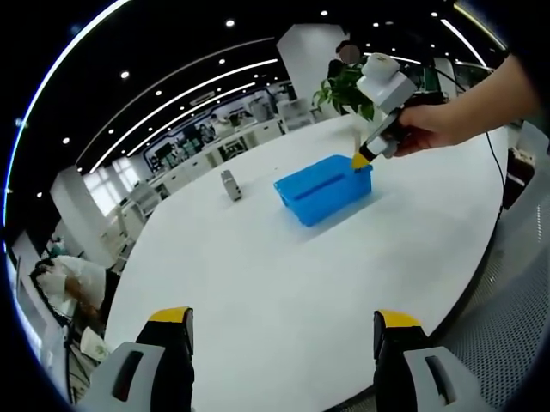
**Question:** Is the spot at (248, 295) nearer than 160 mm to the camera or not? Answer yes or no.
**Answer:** no

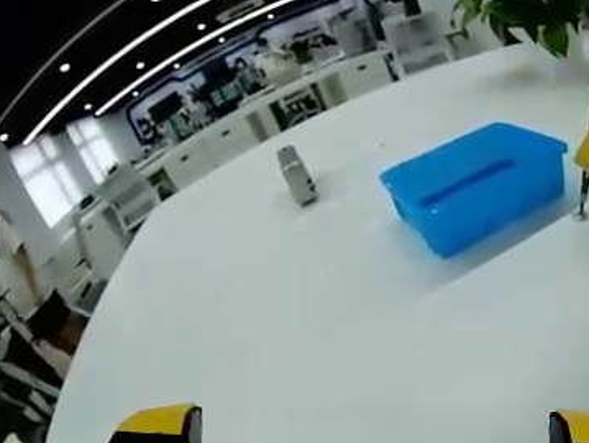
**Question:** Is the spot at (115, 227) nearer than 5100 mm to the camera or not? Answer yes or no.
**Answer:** yes

